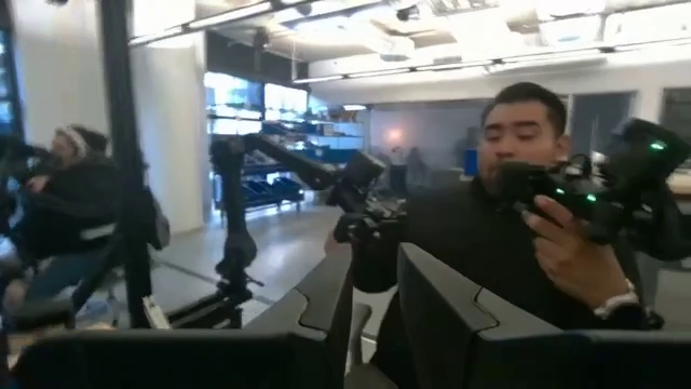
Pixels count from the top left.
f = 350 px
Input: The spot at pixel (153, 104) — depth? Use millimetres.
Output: 4222 mm
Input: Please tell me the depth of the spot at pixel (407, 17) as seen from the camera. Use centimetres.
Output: 383.9 cm
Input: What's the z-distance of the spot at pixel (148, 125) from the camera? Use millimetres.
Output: 4229 mm
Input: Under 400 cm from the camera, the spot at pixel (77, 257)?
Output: yes
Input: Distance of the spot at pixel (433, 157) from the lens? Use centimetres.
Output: 518.3 cm
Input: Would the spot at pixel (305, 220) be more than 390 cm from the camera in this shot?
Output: yes
